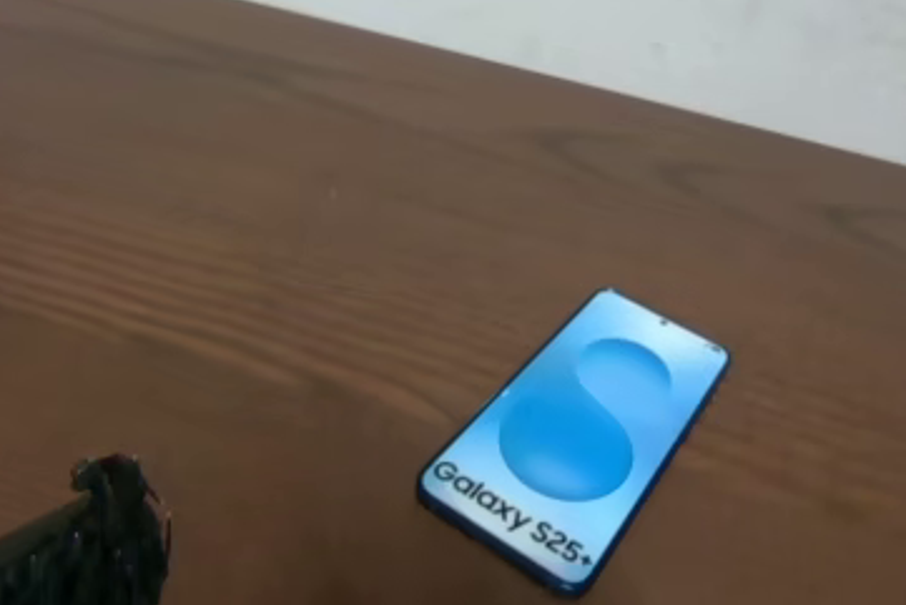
**Question:** What's the minimum gripper opening that fits around the phone?
**Answer:** 7.3cm

**Question:** Depth to the phone, please.
**Answer:** 31.4cm

